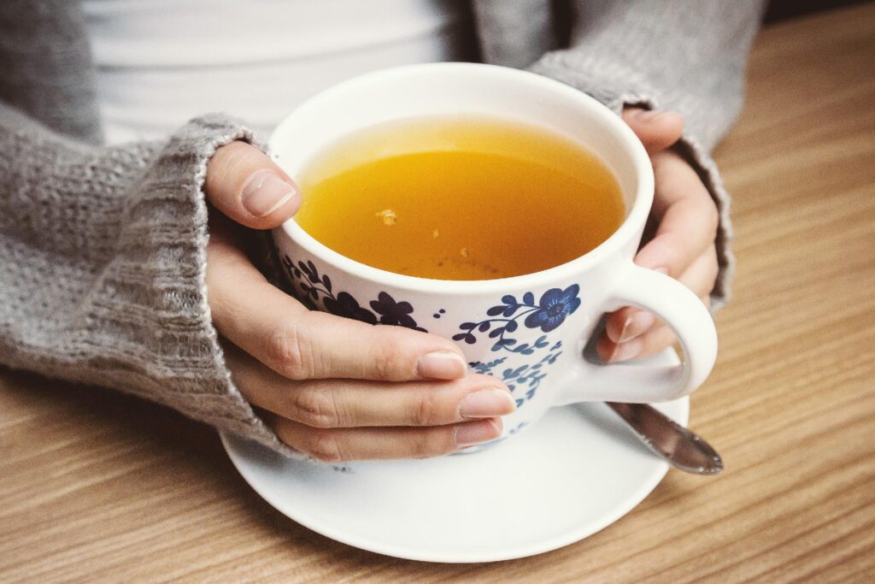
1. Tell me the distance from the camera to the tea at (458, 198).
385 mm.
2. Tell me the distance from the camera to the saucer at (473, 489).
358 mm.
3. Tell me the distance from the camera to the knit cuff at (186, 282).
347 mm.
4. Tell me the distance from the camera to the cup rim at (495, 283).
314 mm.
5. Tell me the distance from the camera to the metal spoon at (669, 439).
366 mm.
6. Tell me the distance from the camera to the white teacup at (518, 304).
319 mm.
